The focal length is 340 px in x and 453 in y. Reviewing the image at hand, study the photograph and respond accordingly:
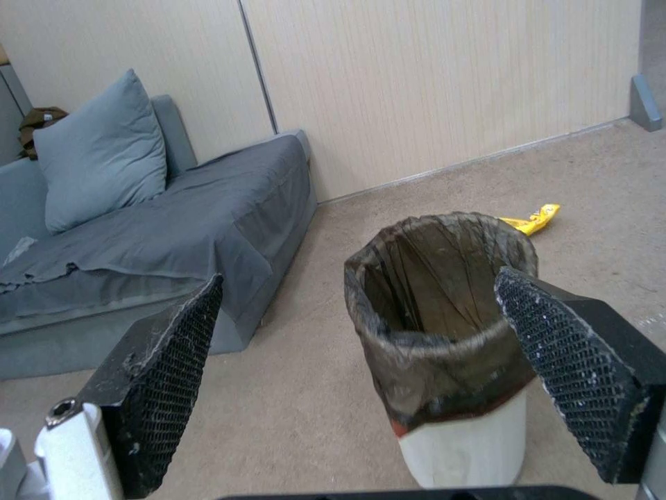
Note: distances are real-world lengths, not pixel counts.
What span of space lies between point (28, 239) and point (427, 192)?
67.31 inches

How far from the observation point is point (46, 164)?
4.768ft

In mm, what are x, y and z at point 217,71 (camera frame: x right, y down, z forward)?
(-468, -570, 1387)

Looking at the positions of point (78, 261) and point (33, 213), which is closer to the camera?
point (78, 261)

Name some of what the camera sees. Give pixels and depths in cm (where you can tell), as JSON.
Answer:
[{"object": "yellow scrap", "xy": [533, 218], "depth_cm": 90.1}, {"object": "trash bin", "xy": [444, 340]}]

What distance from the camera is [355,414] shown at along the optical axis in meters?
0.672

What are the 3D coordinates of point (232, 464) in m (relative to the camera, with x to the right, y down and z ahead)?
(-0.198, 0.310, 0.675)

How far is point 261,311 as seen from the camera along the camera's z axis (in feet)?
3.388

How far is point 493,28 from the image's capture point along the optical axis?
3.735 feet

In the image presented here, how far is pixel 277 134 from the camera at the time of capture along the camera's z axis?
1.465m

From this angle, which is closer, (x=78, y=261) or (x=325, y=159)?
(x=78, y=261)

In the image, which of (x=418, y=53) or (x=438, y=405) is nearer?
(x=438, y=405)

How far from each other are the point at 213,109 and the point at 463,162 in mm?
1073

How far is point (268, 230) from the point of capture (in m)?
1.018

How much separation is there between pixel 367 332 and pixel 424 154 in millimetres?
1126

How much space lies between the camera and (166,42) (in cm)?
136.9

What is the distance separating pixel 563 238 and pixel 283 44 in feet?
3.467

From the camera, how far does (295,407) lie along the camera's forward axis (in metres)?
0.732
